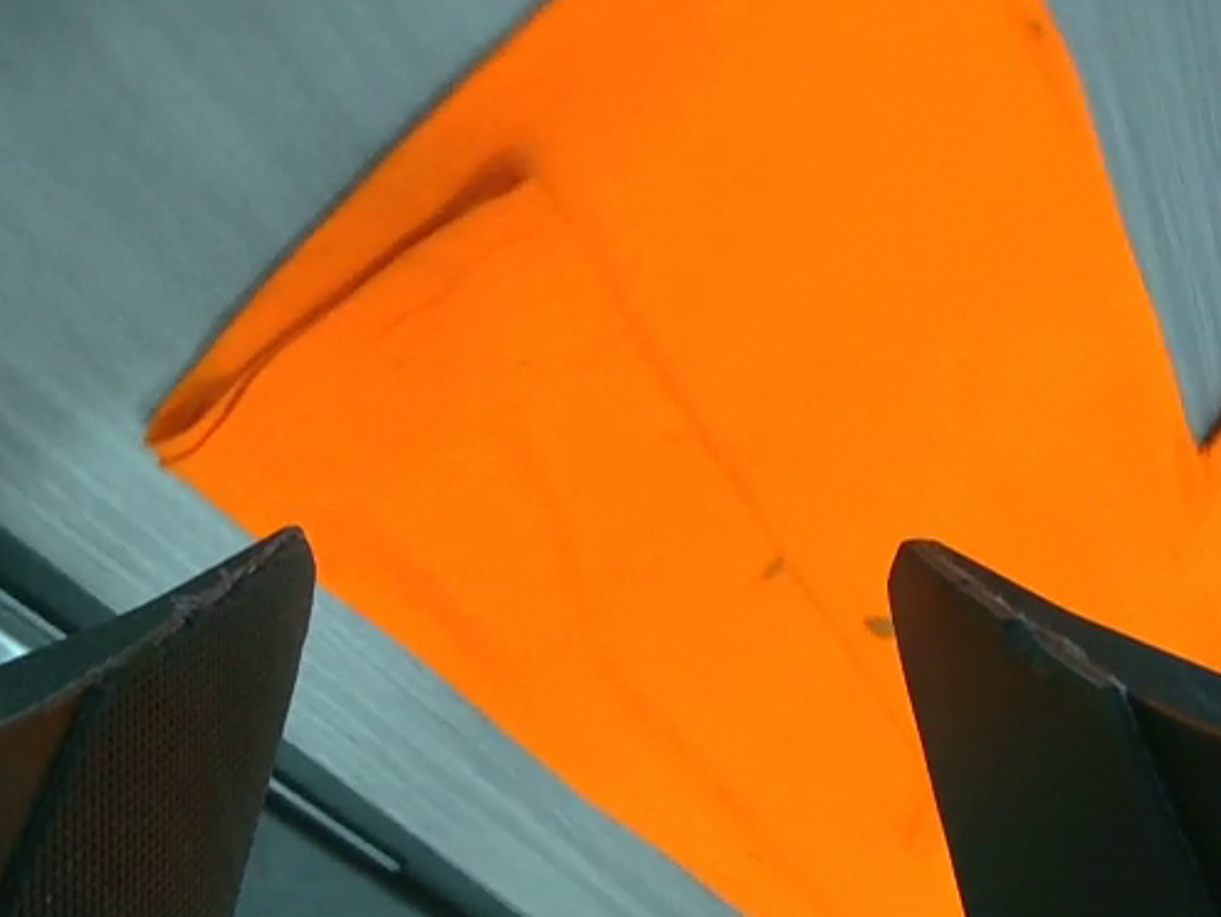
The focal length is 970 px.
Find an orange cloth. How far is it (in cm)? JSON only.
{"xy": [742, 290], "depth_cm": 32.0}
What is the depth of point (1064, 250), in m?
0.381
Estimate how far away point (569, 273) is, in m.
0.290
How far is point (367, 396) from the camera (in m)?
0.275
